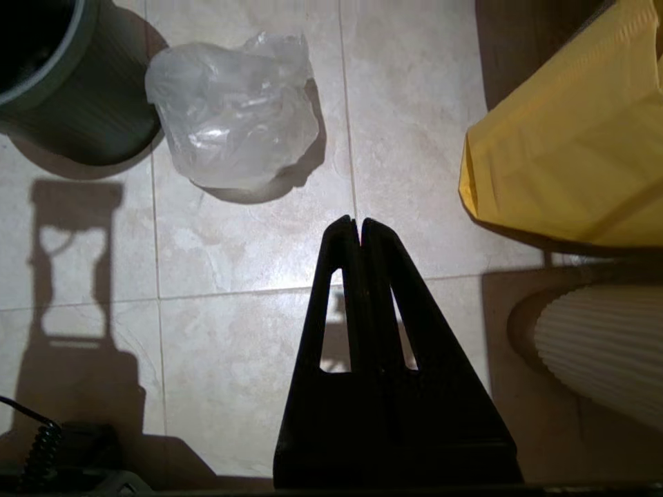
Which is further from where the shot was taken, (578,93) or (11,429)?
(11,429)

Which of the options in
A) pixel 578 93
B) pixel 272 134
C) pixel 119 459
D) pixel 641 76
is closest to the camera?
pixel 641 76

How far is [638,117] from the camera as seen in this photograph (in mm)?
338

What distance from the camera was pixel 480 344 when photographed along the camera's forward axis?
66.1cm

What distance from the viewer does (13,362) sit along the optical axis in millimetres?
659

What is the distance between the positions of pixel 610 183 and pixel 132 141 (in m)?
0.599

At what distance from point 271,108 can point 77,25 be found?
0.649 ft

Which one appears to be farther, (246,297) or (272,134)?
(246,297)

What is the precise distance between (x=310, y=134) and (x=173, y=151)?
0.534ft

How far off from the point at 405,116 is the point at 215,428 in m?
0.546

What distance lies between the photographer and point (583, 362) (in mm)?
469

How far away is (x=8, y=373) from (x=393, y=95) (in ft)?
2.344

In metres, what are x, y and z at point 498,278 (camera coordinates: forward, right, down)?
(0.666, 0.248, 0.045)

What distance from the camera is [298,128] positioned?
20.45 inches

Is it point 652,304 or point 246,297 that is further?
point 246,297

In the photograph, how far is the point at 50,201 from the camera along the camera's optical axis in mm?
676

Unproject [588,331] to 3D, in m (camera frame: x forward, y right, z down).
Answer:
(0.464, 0.268, 0.087)

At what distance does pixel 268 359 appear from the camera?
2.168 ft

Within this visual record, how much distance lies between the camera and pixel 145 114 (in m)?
0.623

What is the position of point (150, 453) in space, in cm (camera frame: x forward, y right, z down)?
(65.0, -26.8, 30.4)

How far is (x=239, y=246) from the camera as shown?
2.205 ft

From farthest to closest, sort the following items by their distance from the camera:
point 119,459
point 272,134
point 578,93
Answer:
point 119,459
point 272,134
point 578,93

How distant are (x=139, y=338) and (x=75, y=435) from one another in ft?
0.493
